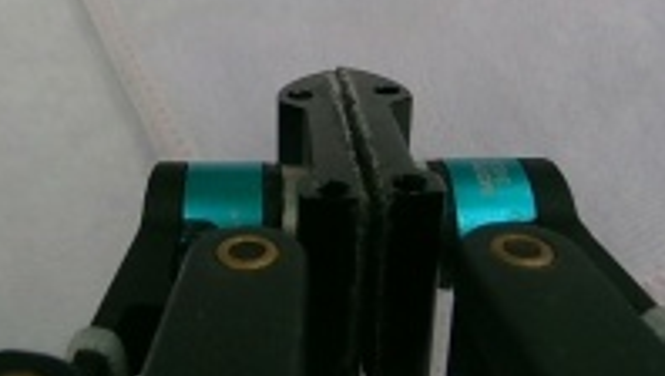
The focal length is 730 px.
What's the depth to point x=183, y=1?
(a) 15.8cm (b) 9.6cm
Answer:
a
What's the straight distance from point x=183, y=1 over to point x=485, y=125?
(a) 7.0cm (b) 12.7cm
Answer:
a
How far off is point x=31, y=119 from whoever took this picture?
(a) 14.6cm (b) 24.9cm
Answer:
a
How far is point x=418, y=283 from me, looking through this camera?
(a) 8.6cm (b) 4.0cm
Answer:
a
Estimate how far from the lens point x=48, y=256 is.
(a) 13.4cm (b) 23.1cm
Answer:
a
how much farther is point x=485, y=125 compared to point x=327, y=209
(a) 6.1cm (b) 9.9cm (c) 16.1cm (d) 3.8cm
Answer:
a
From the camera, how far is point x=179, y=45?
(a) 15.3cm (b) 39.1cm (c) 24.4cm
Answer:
a
